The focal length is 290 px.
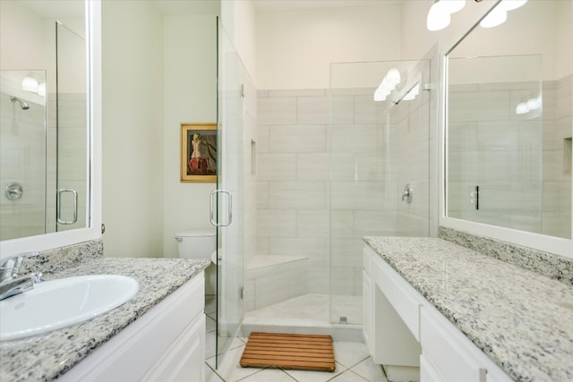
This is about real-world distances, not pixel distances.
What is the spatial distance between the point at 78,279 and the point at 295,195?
2.32 m

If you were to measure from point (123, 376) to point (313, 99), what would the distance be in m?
2.90

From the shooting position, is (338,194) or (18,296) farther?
(338,194)

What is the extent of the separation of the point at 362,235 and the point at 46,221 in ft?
7.53

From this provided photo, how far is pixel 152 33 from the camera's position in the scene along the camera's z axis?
2787mm

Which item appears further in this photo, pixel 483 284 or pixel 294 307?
pixel 294 307

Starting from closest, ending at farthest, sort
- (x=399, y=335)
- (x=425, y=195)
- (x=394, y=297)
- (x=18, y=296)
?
(x=18, y=296)
(x=394, y=297)
(x=399, y=335)
(x=425, y=195)

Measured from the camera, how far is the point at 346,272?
2762 mm

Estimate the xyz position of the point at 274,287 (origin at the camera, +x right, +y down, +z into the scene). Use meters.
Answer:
(-0.12, 0.92, 2.77)

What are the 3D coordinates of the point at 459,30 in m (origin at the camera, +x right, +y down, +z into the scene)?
(1.03, -0.95, 1.73)

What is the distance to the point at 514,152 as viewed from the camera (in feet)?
4.31

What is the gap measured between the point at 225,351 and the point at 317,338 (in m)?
0.70

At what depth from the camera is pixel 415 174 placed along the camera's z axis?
93.1 inches

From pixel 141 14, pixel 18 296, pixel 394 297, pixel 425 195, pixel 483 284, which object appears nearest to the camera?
pixel 18 296

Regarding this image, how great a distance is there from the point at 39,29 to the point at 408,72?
2387mm

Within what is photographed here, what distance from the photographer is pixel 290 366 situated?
188 centimetres

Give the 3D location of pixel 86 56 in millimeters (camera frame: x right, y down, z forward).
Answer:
(-883, -592, 1278)

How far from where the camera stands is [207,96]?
296 centimetres

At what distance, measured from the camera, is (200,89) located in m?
2.96

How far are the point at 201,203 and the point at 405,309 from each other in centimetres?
226

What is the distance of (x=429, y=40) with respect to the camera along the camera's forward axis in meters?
2.23

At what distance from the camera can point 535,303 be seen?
2.59ft

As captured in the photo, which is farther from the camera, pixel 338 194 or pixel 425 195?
pixel 338 194
